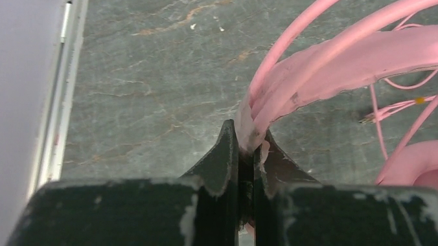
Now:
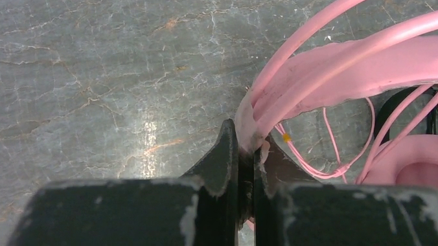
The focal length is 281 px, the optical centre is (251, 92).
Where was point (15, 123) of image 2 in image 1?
[115, 146]
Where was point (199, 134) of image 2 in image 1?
hidden
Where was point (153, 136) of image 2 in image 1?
hidden
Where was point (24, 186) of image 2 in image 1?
hidden
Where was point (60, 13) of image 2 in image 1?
[152, 52]
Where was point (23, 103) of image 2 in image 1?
[121, 129]
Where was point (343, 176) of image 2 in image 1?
hidden
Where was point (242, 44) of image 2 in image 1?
hidden
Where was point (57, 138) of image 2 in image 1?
[145, 160]
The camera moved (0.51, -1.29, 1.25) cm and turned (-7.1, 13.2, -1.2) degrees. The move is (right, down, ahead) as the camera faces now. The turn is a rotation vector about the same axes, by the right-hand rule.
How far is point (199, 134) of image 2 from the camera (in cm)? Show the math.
Match in image 1: hidden, so can't triangulate
Depth ≈ 40.0 cm
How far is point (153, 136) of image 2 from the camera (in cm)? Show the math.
Match in image 1: hidden, so can't triangulate
Depth ≈ 38.8 cm
